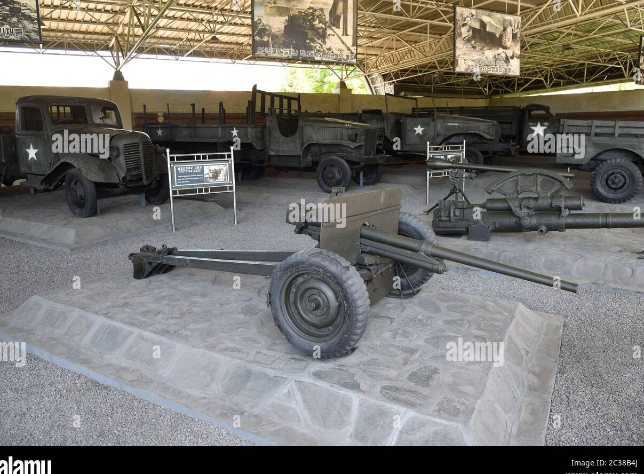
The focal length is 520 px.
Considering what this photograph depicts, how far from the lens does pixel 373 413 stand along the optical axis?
298 centimetres

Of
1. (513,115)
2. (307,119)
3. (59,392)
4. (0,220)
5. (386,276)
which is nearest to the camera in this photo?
(59,392)

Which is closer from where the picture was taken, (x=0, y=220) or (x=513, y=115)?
(x=0, y=220)

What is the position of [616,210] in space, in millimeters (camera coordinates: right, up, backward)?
(5305, 485, -9432)

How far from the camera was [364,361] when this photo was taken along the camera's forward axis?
3.46 m

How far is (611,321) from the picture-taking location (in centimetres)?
479

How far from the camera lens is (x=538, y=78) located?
3110 centimetres

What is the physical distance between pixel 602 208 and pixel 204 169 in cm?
713

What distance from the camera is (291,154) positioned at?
1227 centimetres

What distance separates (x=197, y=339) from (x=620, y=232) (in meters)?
6.42

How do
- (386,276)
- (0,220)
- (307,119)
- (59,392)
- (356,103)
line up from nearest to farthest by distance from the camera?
1. (59,392)
2. (386,276)
3. (0,220)
4. (307,119)
5. (356,103)

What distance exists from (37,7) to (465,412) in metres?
9.17

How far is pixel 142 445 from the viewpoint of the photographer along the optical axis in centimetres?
297

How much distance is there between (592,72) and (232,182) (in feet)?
95.3

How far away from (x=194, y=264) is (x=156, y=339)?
3.28 ft

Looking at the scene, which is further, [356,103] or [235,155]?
[356,103]

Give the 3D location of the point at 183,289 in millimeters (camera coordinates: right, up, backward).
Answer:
(-1286, -489, -4831)

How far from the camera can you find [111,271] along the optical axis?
250 inches

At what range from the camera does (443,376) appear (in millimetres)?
3297

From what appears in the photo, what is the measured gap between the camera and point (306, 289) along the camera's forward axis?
11.4 ft

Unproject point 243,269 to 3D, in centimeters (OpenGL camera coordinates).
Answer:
(-64, -26, -426)

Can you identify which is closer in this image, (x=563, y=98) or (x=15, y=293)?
(x=15, y=293)

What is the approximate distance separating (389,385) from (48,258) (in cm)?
562
